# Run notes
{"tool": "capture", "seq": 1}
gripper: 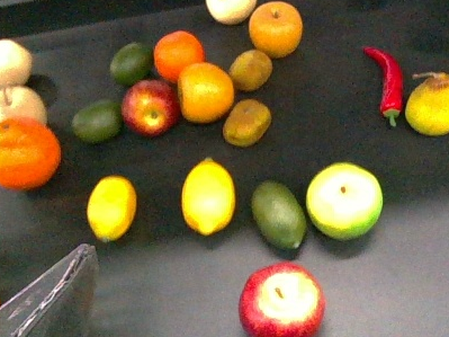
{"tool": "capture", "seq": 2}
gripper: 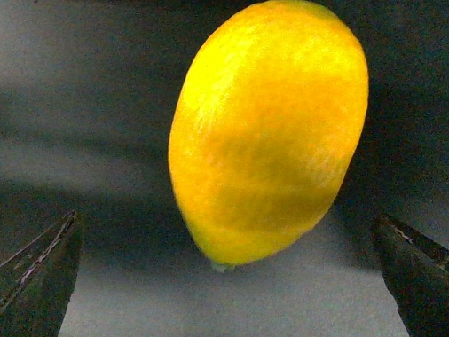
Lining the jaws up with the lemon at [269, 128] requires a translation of 0.4 inches right and 1.2 inches up.
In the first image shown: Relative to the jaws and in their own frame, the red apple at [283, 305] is 1.2 inches right, 10.0 inches down and 8.6 inches forward.
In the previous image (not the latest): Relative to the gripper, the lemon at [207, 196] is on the left.
